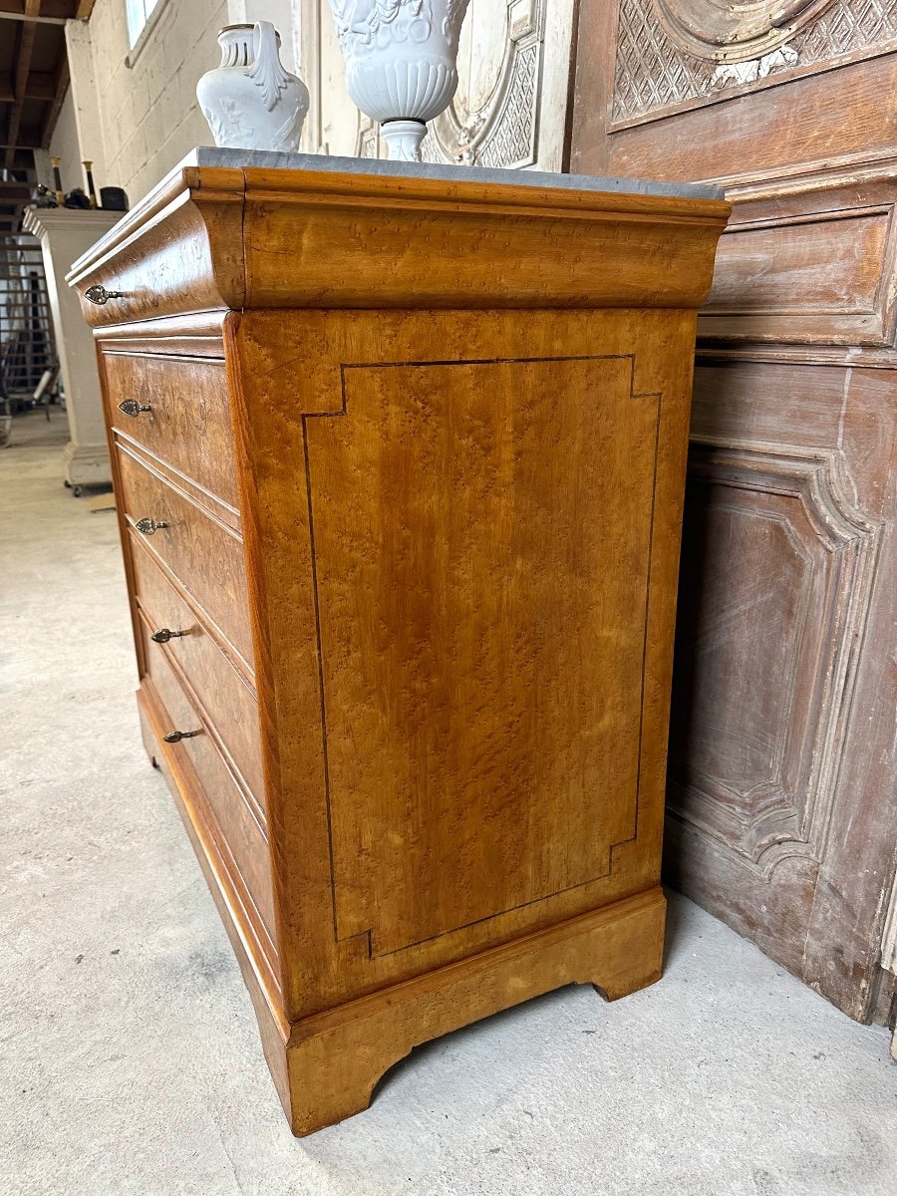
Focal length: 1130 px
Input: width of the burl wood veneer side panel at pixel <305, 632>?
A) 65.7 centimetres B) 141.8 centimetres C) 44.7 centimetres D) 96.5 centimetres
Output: C) 44.7 centimetres
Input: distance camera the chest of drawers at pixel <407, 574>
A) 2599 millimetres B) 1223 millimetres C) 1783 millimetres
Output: B) 1223 millimetres
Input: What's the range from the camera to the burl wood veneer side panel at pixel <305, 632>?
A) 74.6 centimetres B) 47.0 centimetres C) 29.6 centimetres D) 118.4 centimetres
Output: D) 118.4 centimetres
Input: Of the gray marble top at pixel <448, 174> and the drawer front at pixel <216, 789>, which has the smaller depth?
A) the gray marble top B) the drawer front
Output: A) the gray marble top
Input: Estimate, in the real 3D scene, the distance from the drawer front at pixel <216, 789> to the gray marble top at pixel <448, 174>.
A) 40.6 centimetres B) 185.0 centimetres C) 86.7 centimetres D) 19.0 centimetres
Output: C) 86.7 centimetres
